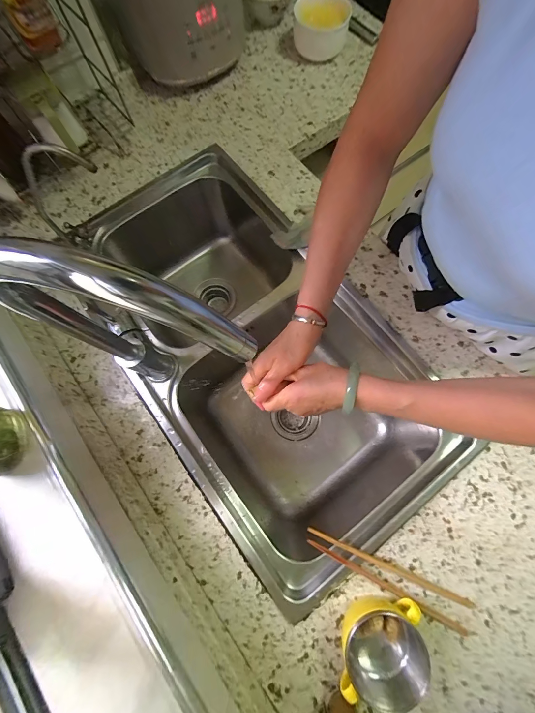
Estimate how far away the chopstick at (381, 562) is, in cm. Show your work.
Edge pixels: (307, 528), (474, 605)
Real size ≈ 25.3 cm
Size in the image = √((474 - 307)² + (605 - 528)²) = 184 px
Focal length ≈ 290 px
Depth = focal length × real size / size in the image = 290 × 25.3 / 184 = 39.9 cm
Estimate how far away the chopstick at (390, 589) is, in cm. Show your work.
Edge pixels: (308, 539), (469, 634)
Real size ≈ 25.7 cm
Size in the image = √((469 - 308)² + (634 - 539)²) = 187 px
Depth = focal length × real size / size in the image = 290 × 25.7 / 187 = 39.9 cm
